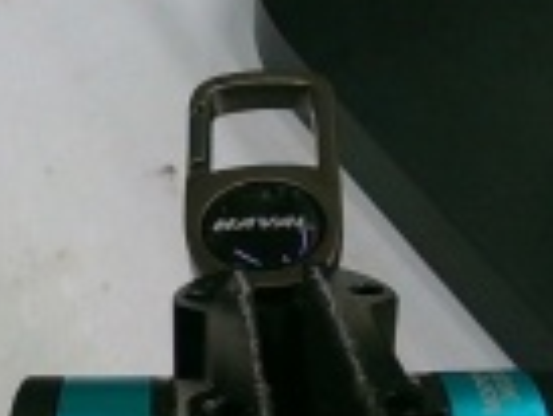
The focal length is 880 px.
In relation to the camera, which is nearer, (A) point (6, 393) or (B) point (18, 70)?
(A) point (6, 393)

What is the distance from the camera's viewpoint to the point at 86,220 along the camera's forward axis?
0.298 meters

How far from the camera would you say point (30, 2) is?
365 mm

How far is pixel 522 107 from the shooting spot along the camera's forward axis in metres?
0.336

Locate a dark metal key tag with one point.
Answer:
(260, 199)

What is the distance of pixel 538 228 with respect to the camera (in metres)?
0.304

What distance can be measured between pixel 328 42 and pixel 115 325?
0.479ft

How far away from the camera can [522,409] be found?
8.4 cm

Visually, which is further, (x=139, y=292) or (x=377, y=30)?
(x=377, y=30)

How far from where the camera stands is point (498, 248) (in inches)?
11.75

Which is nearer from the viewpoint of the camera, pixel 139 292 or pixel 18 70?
pixel 139 292

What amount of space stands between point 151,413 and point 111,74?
0.889 feet

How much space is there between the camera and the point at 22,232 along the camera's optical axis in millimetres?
294

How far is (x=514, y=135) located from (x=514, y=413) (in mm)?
255

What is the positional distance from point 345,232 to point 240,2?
0.117m

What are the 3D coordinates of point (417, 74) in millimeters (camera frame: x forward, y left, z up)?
(344, -52, 49)

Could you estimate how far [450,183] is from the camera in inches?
12.35

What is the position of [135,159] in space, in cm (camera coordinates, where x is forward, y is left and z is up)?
(31.4, 5.1, 1.7)
